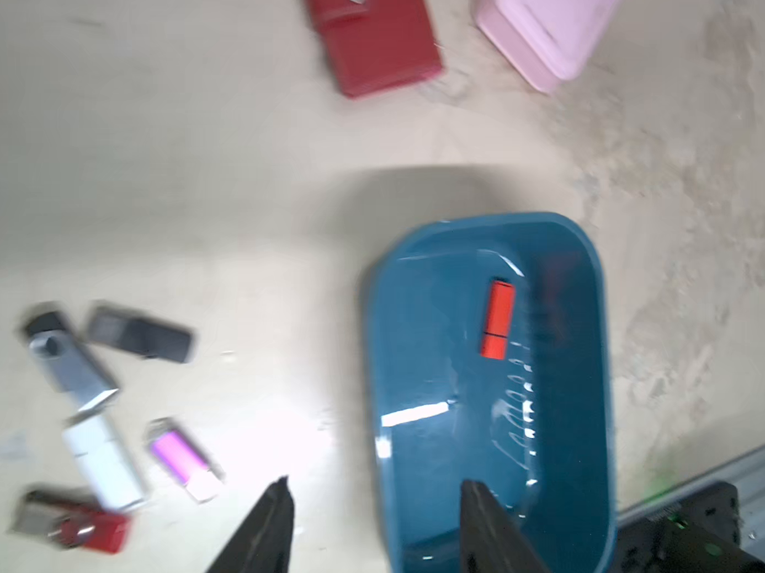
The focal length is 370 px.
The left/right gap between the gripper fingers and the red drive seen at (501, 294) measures 8.7 cm to the right.
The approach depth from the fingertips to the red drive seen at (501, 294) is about 18.5 cm.
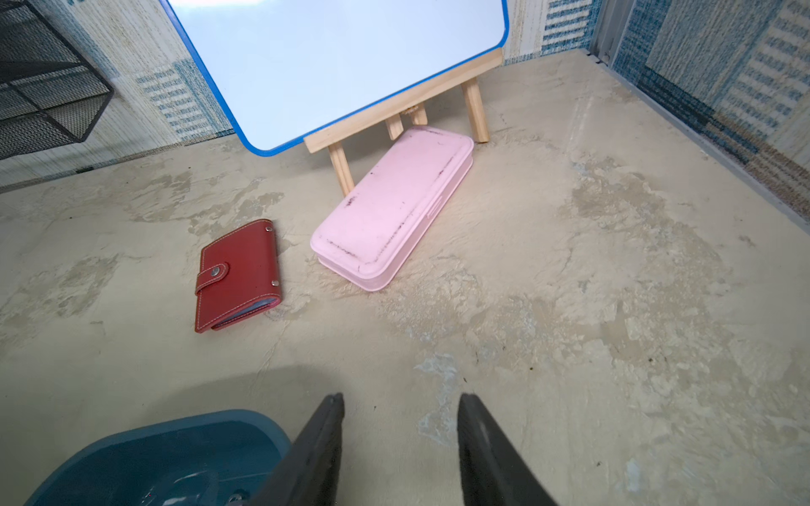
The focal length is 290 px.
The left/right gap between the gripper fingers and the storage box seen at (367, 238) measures 3.3 cm to the left.
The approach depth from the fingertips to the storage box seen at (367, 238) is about 18.0 cm.
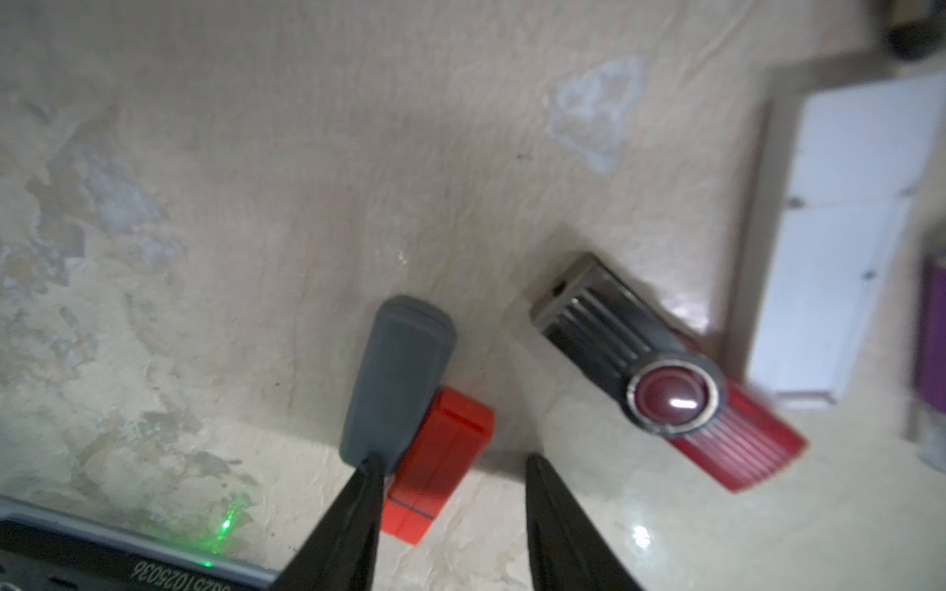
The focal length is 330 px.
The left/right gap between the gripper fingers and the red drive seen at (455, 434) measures 0.2 cm to the left.
